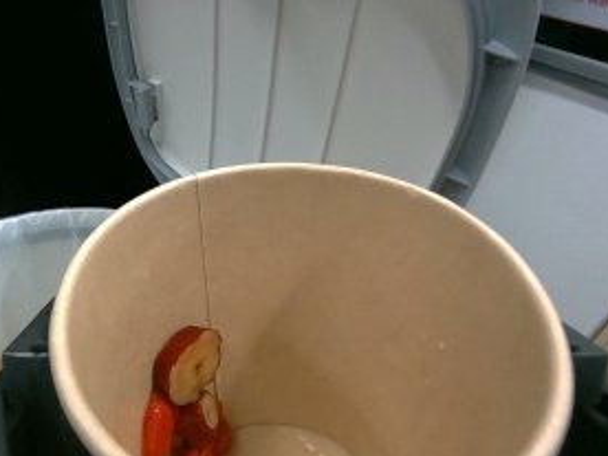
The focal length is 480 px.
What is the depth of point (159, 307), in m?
0.10
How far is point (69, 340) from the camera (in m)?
0.07
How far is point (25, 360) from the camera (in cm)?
7.2
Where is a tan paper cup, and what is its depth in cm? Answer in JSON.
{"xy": [393, 375], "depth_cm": 11.4}
